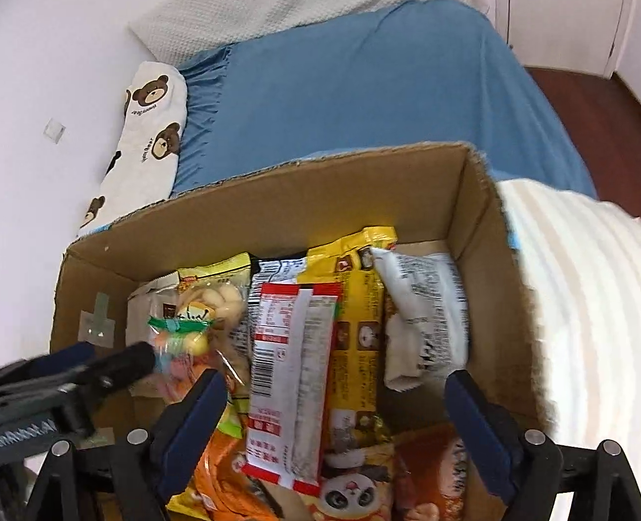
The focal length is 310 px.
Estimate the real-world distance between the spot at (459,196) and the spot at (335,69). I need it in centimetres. I get 106.2 centimetres.
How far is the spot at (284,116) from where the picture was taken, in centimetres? Estimated at 100.8 centimetres.
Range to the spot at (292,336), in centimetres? It's 20.0 centimetres away.
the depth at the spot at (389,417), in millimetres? About 194 millimetres from the camera.
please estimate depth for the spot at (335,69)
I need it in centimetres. The depth is 98.3 centimetres.
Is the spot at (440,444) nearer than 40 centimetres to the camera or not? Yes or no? yes
